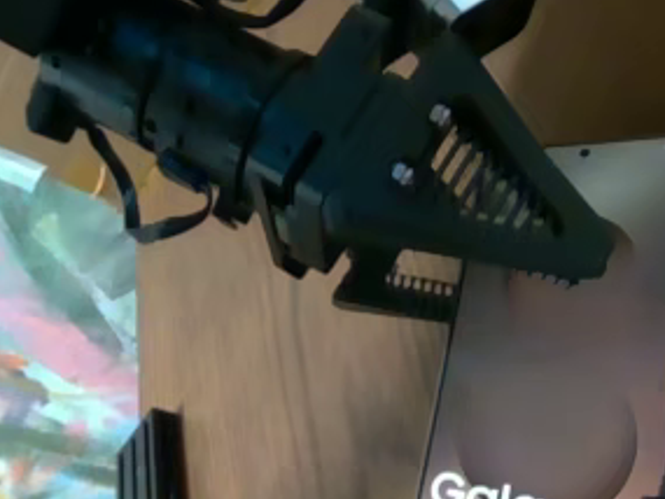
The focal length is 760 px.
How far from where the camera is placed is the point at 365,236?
21.3 centimetres

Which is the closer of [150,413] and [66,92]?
[66,92]

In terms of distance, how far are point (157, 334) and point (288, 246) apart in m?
0.405

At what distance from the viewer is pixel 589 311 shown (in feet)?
0.840

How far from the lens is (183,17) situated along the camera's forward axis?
0.829ft

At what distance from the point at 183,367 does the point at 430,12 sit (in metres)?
0.381

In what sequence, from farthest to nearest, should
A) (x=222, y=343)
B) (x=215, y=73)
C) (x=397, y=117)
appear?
(x=222, y=343) → (x=215, y=73) → (x=397, y=117)

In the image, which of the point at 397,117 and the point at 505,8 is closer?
the point at 397,117

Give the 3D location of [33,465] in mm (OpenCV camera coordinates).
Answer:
(-461, 333, 1107)

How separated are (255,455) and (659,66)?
280 millimetres

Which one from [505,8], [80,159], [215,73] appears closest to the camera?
[215,73]

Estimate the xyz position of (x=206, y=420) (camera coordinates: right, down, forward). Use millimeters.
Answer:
(-85, 115, 496)

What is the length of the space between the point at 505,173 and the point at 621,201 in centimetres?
6.3

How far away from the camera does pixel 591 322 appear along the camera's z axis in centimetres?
25.4

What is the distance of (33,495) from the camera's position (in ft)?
3.769

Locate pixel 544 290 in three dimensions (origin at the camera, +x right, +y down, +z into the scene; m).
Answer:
(0.071, 0.014, 0.268)

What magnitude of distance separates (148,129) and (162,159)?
1.1 centimetres

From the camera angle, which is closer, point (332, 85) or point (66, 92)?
point (332, 85)

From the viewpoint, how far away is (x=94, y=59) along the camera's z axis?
0.813 ft

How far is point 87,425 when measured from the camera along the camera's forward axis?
42.18 inches

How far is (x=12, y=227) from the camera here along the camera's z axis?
85.8 centimetres

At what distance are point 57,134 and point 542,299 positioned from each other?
0.598 feet

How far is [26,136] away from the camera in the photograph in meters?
0.796
